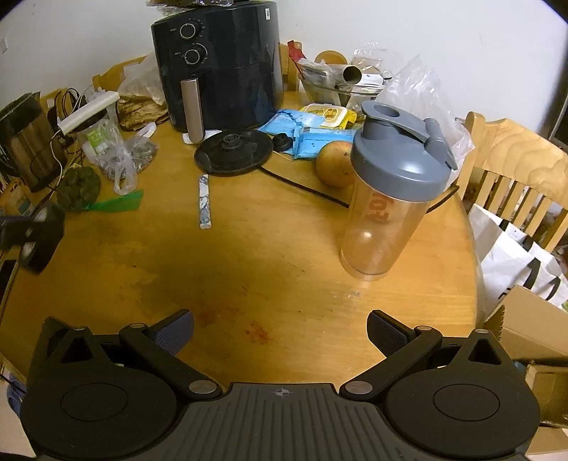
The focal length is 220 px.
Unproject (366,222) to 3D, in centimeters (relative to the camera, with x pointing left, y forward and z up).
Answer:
(-8.2, 20.0, 1.5)

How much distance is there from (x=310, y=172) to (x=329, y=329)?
0.256 meters

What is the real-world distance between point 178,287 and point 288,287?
141mm

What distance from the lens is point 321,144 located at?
36.9cm

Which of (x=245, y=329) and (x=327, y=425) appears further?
(x=245, y=329)

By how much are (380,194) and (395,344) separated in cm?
11.7

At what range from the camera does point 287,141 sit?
0.389m

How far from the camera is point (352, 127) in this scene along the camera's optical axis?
0.402 meters

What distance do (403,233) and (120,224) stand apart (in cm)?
42.1

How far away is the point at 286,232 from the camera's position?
0.305 metres

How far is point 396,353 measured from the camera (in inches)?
2.67

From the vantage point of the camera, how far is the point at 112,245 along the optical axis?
0.295 m

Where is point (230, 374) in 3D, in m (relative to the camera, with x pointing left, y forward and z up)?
(0.054, 0.203, -0.145)

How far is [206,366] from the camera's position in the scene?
0.209m

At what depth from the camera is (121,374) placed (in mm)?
47

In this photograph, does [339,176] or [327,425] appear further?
[339,176]

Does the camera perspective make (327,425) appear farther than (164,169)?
No

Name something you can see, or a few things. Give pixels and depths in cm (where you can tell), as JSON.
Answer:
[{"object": "shopping bag", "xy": [511, 258]}, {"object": "cardboard box", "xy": [533, 329]}, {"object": "shaker bottle", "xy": [390, 191], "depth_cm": 15.5}, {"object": "round wooden worktop", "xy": [284, 269], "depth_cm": 27.6}, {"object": "air fryer", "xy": [220, 64]}]
